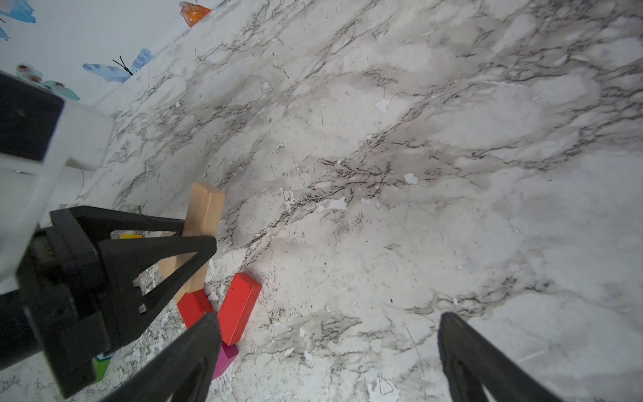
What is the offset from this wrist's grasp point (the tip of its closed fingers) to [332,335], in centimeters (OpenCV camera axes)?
(0.8, 6.6, 11.1)

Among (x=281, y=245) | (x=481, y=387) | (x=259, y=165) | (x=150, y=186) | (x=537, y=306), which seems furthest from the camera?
(x=150, y=186)

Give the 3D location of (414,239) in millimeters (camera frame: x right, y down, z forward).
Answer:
(80, 33, 198)

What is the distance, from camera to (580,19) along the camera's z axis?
0.18 metres

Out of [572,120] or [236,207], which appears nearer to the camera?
[572,120]

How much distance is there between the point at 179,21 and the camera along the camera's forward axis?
428mm

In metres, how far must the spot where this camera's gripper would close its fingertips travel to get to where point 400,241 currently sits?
0.13

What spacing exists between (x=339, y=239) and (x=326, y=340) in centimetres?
8.7

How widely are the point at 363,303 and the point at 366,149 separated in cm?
13.7

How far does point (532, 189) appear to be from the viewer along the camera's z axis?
0.569ft

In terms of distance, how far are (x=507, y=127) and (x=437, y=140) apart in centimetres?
5.3

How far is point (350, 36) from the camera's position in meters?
0.27

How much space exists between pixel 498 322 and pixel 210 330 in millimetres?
192

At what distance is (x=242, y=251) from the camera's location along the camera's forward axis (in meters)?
0.26

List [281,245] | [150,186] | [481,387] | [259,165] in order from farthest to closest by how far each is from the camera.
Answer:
[150,186], [259,165], [281,245], [481,387]

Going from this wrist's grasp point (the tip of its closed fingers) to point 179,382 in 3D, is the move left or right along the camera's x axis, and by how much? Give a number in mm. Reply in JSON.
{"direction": "left", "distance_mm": 48}

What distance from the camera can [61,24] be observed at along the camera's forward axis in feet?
1.31

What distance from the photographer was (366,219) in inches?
8.54

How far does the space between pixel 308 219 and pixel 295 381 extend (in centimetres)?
14.3

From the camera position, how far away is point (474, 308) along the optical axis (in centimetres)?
17.2

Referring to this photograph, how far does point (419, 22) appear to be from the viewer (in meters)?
0.24

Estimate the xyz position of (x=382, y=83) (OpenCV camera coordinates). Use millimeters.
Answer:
(64, -114, 240)

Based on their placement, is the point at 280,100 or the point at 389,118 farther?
the point at 280,100

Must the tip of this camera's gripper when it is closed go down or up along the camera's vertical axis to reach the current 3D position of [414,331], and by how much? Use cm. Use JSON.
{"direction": "down", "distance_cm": 5.0}

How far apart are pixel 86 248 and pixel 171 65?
16.08 inches

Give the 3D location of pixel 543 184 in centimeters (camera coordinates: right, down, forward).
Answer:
(16.8, -1.1, 17.2)

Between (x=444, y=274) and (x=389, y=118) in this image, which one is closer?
(x=444, y=274)
